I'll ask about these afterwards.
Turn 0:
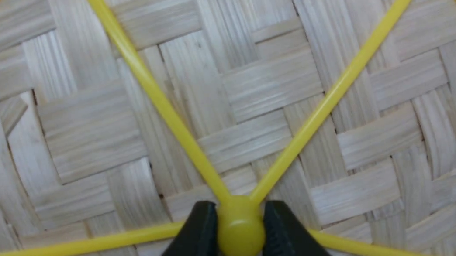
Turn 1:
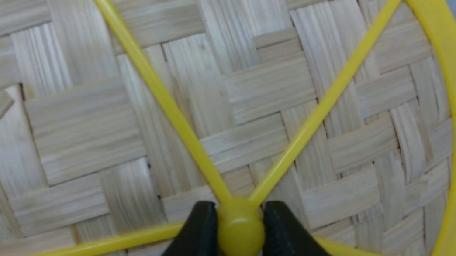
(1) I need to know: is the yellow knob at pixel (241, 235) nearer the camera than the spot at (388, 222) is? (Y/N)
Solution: Y.
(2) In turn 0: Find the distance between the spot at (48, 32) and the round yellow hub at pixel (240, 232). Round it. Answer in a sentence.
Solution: The straight-line distance between the spot at (48, 32) and the round yellow hub at pixel (240, 232) is 8 cm.
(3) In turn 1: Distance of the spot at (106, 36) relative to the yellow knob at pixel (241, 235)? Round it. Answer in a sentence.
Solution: The vector from the yellow knob at pixel (241, 235) to the spot at (106, 36) has a length of 7 cm.
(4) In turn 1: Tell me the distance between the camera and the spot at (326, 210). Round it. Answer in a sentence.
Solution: The estimated depth of the spot at (326, 210) from the camera is 13 cm.
